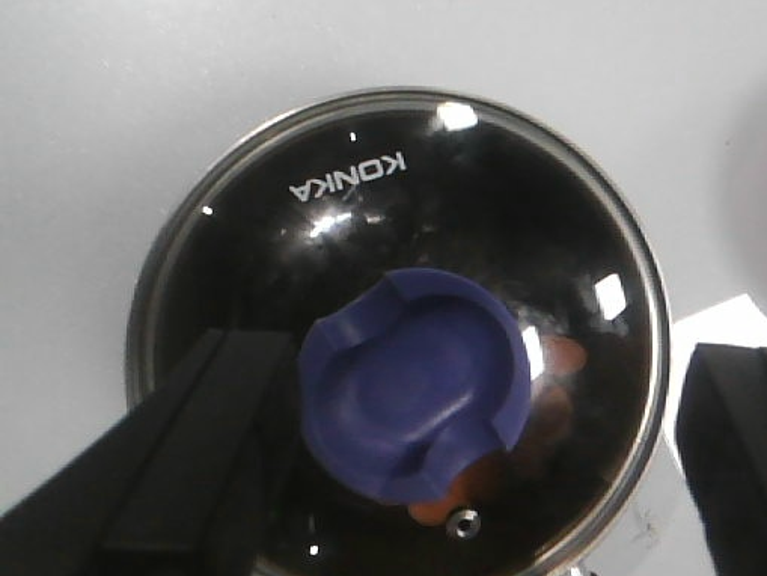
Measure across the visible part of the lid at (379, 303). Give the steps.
Physical size ≈ 17.3 cm
Edge pixels: (262, 129), (558, 570)
Size in pixels = √((558 - 262)² + (570 - 129)²) = 531 px
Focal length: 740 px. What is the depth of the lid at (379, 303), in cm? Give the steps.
Distance from the camera = focal length × physical size / size in pixels = 740 × 17.3 / 531 = 24.1 cm
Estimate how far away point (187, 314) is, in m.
0.239
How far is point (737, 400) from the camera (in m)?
0.096
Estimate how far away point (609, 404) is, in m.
0.245
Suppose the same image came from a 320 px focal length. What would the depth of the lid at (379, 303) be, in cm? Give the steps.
Distance from the camera = focal length × physical size / size in pixels = 320 × 17.3 / 531 = 10.4 cm
